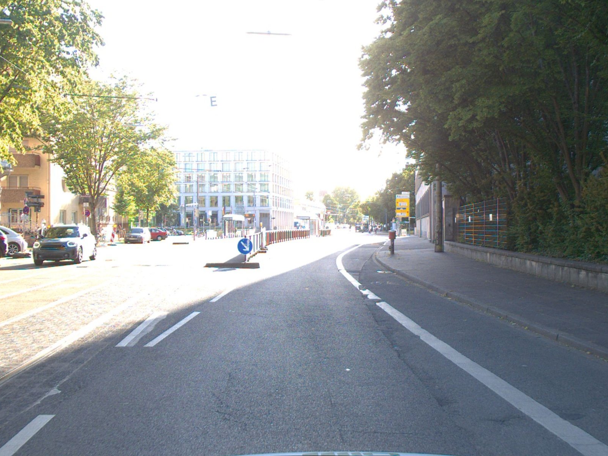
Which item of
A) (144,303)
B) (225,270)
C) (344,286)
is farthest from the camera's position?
(225,270)

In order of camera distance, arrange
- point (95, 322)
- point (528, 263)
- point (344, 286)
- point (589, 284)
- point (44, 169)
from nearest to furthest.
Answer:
point (95, 322), point (589, 284), point (344, 286), point (528, 263), point (44, 169)

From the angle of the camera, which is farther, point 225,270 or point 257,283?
point 225,270

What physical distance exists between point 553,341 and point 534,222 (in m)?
12.8

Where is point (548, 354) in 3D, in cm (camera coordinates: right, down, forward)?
(309, 153, 768)

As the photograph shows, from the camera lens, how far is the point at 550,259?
16727 mm

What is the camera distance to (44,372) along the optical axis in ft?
21.4

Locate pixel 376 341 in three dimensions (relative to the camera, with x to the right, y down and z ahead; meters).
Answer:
(1.02, 1.52, 8.59)

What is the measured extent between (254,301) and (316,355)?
5192mm

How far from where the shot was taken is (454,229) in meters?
35.8

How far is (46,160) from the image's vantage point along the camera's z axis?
172ft

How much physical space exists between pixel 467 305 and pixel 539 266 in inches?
233

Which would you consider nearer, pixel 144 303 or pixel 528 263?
pixel 144 303

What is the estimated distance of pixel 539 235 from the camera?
20.7 metres

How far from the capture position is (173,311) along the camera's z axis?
11.1 metres

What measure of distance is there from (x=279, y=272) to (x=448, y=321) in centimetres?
1086

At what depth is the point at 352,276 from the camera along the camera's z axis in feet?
65.6

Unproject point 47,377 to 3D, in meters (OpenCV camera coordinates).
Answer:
(-2.60, 1.45, 6.30)

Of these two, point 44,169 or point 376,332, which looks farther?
point 44,169

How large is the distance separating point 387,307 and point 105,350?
6260mm

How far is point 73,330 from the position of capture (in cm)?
918

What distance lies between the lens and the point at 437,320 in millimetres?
10636

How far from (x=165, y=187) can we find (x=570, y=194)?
60.7 metres
